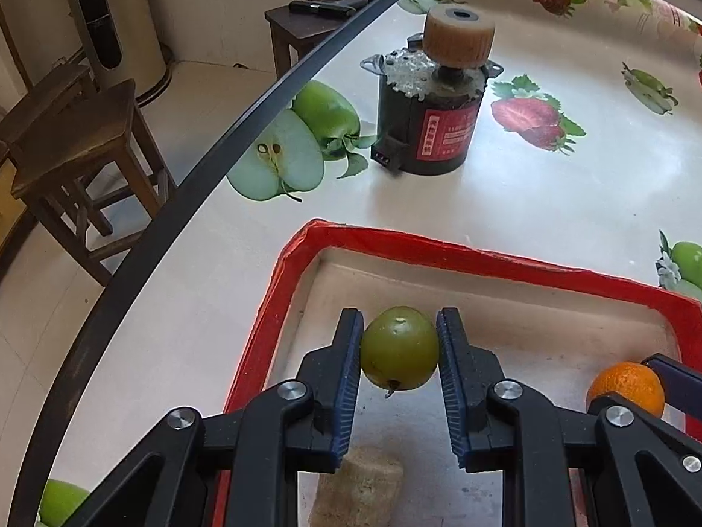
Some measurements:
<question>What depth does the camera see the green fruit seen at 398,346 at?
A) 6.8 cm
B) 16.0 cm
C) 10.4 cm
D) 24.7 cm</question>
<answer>C) 10.4 cm</answer>
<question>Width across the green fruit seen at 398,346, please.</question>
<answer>2.6 cm</answer>
